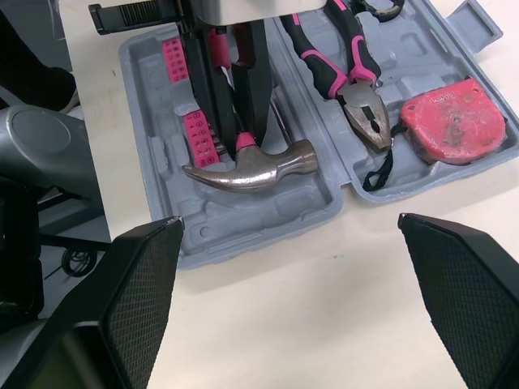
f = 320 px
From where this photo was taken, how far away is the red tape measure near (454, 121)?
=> Roughly 0.208 m from the viewpoint.
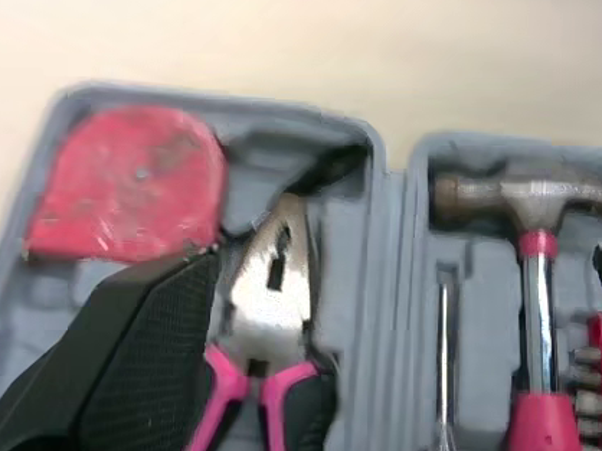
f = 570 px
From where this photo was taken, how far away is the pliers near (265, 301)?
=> Roughly 0.176 m from the viewpoint.
